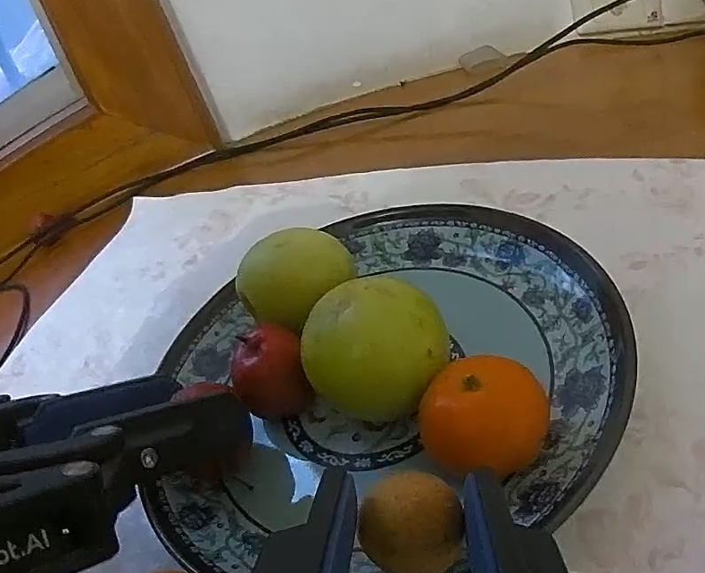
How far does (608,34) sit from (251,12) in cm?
31.1

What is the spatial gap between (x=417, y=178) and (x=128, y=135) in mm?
290

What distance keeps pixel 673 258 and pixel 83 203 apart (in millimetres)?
490

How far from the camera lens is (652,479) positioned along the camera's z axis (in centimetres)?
13.3

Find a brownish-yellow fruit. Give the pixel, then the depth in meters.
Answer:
(413, 524), 0.112 meters

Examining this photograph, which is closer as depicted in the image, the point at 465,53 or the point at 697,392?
the point at 697,392

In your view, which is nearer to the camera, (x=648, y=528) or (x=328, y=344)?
(x=648, y=528)

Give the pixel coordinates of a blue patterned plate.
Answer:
[592, 317]

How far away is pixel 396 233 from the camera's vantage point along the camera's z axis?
242 mm

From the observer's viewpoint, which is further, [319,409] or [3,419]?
[319,409]

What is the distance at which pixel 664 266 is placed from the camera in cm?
19.4

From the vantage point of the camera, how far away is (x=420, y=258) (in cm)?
23.3

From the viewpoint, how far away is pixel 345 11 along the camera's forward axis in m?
0.43

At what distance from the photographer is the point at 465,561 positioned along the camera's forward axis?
11.9 centimetres

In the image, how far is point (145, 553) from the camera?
0.17 m

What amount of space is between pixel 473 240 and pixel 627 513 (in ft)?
0.42

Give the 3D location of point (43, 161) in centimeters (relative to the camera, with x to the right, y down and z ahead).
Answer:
(-29.8, -12.5, 46.3)

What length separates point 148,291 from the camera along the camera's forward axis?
1.012 ft

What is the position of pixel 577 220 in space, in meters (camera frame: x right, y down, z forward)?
(0.101, -0.031, 0.234)
